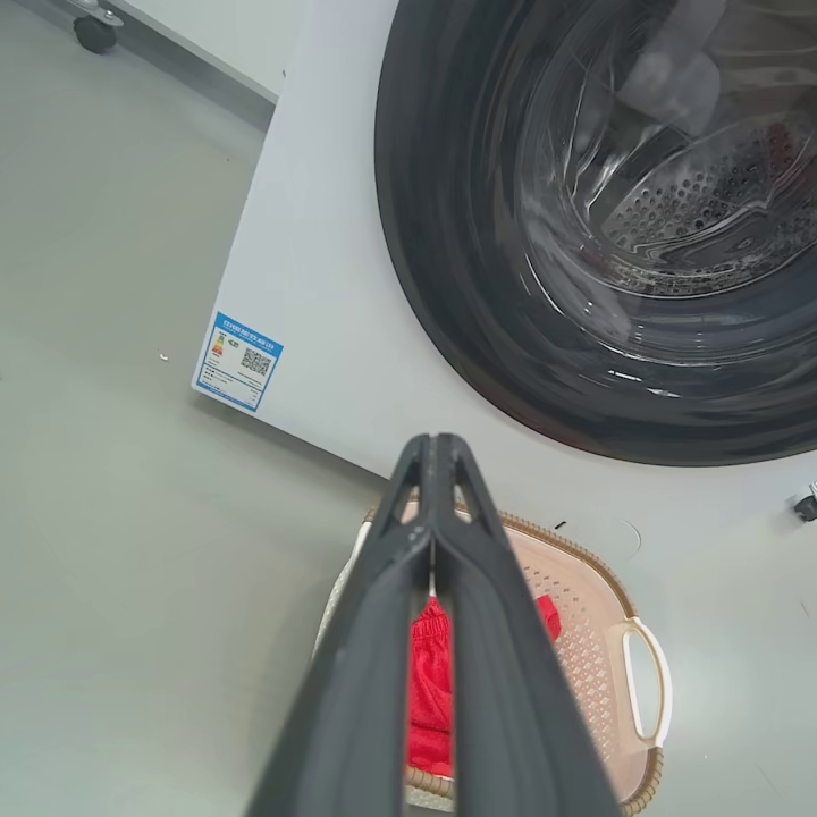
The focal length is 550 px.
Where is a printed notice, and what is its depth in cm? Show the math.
Location: (239, 361)
Endpoints: (206, 349), (270, 377)
Span in the image = sqrt((270 - 206)**2 + (377 - 349)**2) = 70 px
Actual span ~ 7.0 cm
Distance = focal length * actual span / span in the image = 550 * 7.0 / 70 = 55.0 cm
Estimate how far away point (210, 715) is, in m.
0.442
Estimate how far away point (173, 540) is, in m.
0.518
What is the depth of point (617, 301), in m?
0.464
